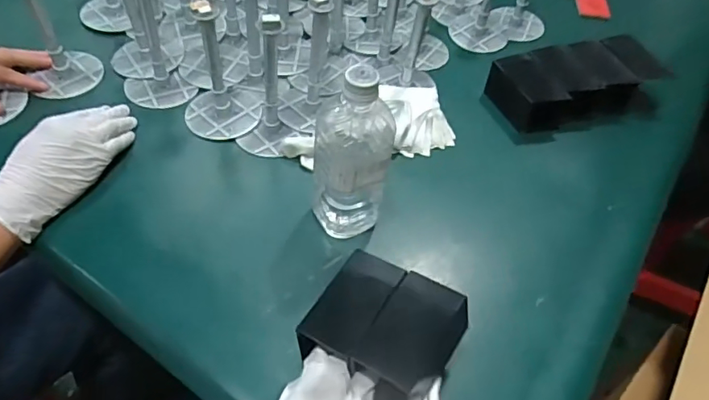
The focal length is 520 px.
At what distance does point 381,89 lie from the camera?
712mm

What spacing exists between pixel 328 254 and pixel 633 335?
1.11 meters

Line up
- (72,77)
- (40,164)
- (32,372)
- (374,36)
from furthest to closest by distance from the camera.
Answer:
(374,36)
(72,77)
(32,372)
(40,164)

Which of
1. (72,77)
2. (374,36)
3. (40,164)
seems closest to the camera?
(40,164)

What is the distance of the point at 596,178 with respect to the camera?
0.67m

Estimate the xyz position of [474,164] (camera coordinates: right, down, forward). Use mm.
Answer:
(154, -46, 674)

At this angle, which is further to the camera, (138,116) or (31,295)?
(138,116)

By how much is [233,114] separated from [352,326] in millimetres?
351

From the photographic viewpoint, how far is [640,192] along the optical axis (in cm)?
64.7

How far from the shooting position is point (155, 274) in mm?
537

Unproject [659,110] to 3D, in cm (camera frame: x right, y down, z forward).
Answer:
(43.1, -12.7, 74.2)

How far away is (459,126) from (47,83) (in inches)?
21.27

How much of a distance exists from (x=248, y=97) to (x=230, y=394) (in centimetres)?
38.5

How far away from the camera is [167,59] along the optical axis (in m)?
0.72

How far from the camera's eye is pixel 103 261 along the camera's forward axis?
21.48 inches

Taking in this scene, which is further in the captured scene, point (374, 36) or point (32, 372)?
point (374, 36)

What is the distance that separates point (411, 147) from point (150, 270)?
1.117ft

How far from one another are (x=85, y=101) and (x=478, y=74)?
54.9 cm

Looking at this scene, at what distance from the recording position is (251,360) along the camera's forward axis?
472mm

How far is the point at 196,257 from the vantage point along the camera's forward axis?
1.812ft

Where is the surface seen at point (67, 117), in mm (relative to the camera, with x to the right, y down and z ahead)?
(-314, -90, 573)

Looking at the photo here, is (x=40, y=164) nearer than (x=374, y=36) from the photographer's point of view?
Yes

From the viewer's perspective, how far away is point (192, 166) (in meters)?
0.64
